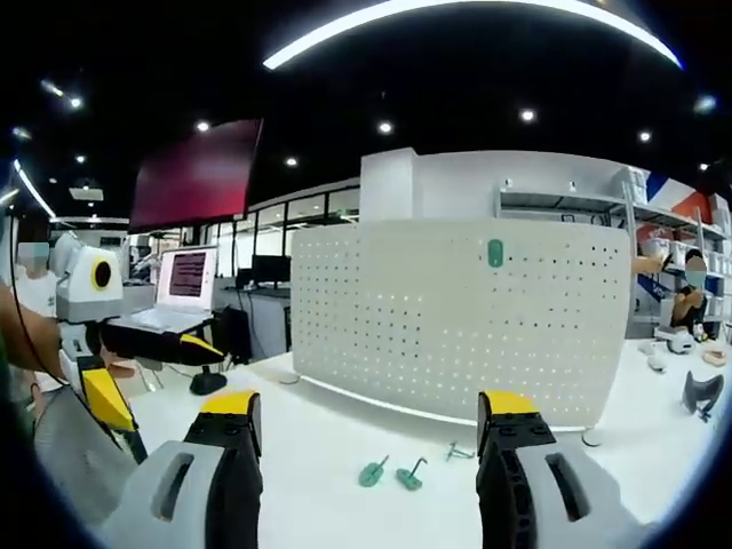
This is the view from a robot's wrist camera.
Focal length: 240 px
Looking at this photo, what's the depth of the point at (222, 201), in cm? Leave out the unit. 58.7
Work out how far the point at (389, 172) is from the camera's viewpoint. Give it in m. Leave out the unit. 2.748
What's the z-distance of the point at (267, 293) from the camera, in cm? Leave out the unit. 245.4
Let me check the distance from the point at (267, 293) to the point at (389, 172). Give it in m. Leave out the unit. 2.024
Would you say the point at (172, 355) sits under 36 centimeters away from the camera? yes
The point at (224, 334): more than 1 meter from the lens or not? yes
